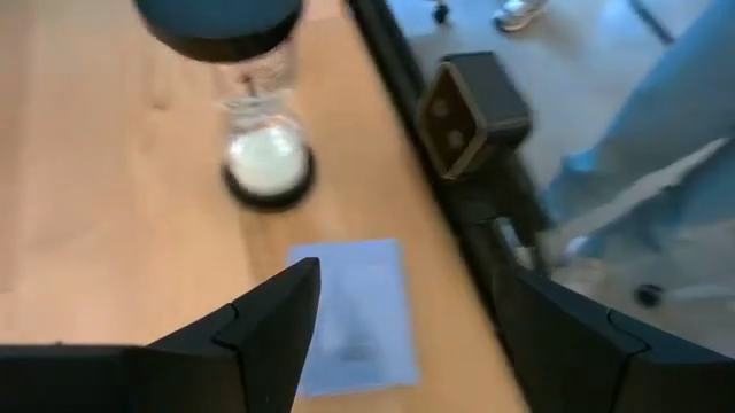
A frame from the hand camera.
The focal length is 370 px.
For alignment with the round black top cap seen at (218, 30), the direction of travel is left.
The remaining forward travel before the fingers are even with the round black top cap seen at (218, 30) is 1.0 centimetres.
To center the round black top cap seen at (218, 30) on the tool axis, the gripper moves 5.0 centimetres to the left and 6.7 centimetres up.
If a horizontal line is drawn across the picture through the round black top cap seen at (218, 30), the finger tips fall below it.
